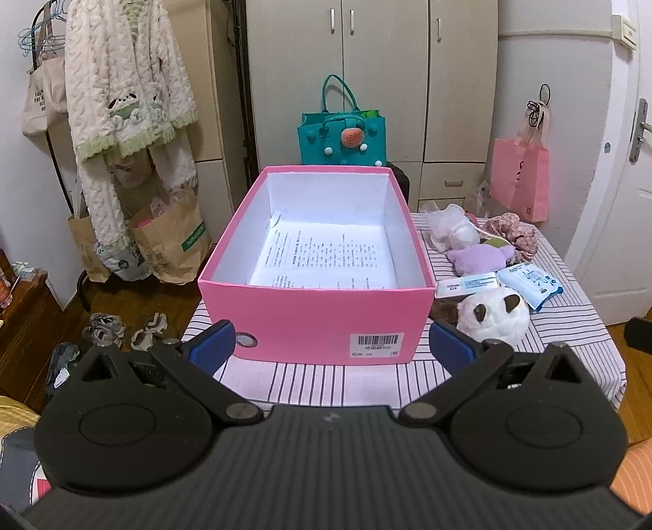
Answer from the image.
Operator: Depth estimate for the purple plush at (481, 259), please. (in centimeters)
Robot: 38.9 centimeters
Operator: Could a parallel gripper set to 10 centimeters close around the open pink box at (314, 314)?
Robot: no
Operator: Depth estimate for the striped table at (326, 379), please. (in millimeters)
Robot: 287 millimeters
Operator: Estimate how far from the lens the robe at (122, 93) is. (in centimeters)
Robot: 66.2 centimeters
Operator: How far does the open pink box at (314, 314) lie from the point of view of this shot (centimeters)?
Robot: 25.4 centimeters
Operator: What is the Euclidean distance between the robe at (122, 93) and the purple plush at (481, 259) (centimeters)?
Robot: 99.8 centimeters
